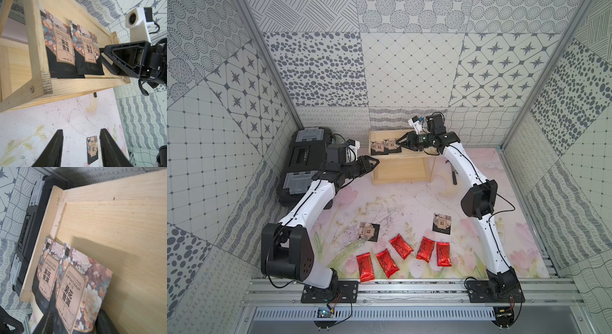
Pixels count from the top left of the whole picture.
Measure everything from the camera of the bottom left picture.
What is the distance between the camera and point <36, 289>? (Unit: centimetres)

Looks like 19 centimetres.

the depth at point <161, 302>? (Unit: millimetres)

Depth: 72 millimetres.

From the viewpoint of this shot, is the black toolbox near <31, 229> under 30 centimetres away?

No

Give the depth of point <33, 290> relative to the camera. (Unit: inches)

The camera is 8 inches from point <33, 290>.

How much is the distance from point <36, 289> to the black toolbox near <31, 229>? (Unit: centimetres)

Best guess: 26 centimetres.

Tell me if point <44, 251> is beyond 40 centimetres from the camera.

No

